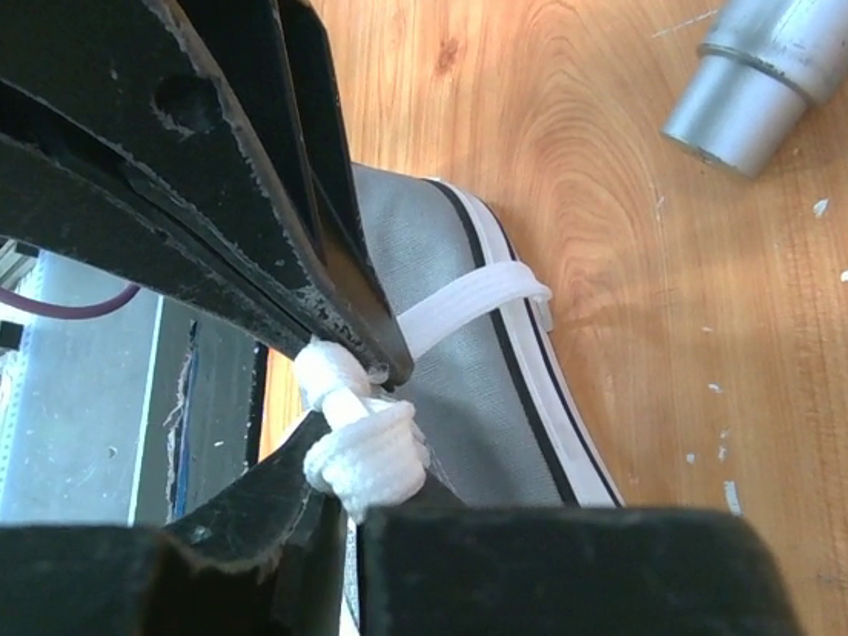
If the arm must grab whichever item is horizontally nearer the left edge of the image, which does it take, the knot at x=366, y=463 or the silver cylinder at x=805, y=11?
the knot
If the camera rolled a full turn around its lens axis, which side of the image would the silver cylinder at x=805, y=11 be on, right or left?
right
